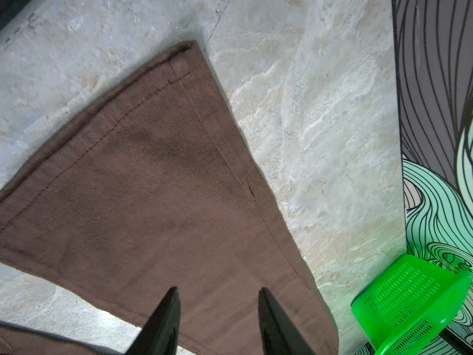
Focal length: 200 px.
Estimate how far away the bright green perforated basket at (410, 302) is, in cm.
41.7
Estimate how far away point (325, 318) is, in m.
0.476
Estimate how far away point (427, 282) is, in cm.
42.9
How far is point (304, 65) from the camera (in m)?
0.189
